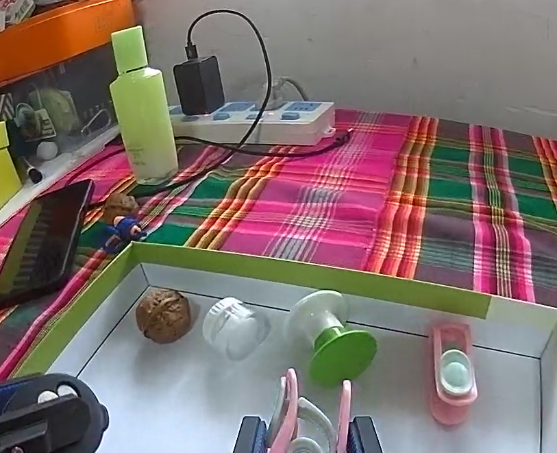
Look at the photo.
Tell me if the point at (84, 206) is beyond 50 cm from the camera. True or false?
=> False.
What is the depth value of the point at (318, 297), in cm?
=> Roughly 18.8 cm.
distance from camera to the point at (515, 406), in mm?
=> Somewhere near 157 mm.
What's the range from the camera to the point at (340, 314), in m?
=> I'd say 0.192 m.
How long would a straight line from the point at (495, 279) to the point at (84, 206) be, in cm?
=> My estimate is 34.0 cm.
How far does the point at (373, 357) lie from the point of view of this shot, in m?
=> It's roughly 0.180 m from the lens.
